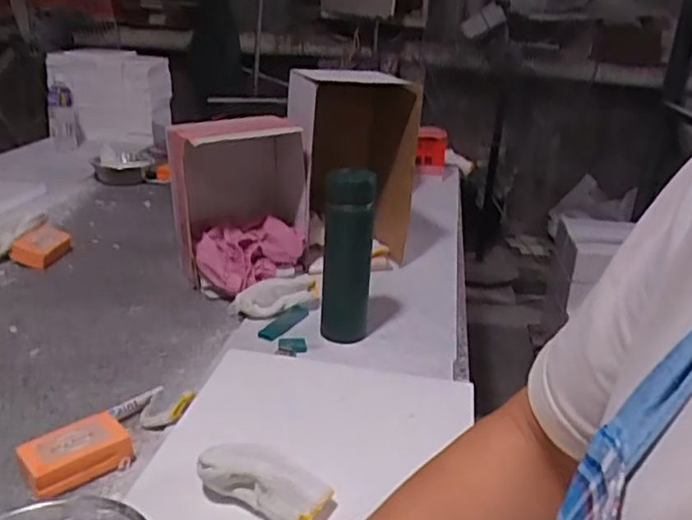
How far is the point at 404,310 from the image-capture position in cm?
97.8

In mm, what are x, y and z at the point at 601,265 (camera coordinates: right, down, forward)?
(760, 16, 1941)

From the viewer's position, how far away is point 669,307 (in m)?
0.263

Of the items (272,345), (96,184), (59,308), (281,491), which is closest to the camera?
(281,491)

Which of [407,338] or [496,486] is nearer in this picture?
[496,486]

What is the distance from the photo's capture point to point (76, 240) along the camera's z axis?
1160mm

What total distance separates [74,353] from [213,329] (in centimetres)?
17.8

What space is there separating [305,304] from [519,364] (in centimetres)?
136.3

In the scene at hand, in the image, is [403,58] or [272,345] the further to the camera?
[403,58]

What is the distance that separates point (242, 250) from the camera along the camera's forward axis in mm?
988

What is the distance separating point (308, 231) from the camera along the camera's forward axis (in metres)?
1.081

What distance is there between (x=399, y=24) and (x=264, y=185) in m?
1.887

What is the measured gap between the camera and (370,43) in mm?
2799

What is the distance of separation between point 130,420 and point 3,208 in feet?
2.528

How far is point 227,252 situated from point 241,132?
18.8 cm

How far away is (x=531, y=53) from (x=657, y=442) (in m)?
2.631

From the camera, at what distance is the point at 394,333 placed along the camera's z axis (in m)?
0.907

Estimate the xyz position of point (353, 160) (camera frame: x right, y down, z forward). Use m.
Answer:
(0.014, -0.174, 1.137)

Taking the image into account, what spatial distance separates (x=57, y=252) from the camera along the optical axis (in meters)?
1.087

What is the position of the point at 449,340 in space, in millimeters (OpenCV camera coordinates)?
(146, 112, 913)

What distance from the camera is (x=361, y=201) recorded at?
31.91 inches

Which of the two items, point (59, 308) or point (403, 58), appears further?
point (403, 58)

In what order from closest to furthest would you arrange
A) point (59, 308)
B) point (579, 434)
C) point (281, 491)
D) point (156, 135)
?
point (579, 434) → point (281, 491) → point (59, 308) → point (156, 135)
